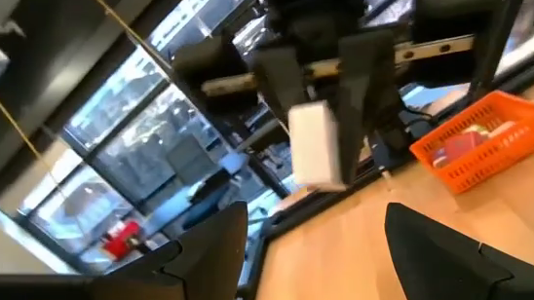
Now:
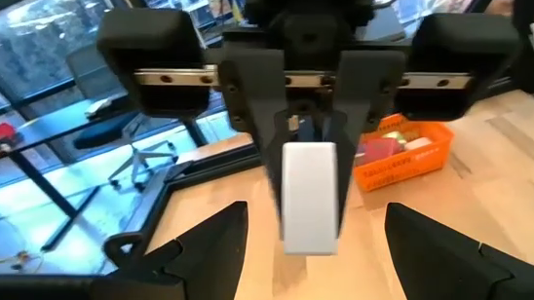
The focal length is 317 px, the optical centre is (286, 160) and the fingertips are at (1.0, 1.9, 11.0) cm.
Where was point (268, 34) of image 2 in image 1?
[288, 40]
